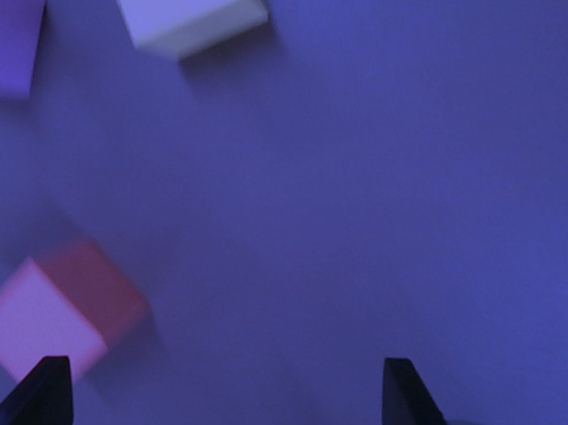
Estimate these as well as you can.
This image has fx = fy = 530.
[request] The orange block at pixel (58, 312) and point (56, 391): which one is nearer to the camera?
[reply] I'd say point (56, 391).
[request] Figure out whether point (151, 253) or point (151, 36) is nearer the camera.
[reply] Point (151, 36) is closest.
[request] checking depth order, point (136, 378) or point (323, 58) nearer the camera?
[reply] Point (323, 58), it seems.
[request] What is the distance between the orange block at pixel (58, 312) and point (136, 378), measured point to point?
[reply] That's roughly 9.4 cm.
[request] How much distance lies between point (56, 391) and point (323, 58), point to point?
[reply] Roughly 22.9 cm.
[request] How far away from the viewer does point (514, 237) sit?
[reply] 30.5 cm, roughly.
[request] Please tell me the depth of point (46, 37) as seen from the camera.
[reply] It's about 32.7 cm away.
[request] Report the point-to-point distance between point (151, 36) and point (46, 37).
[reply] I'd say 11.6 cm.
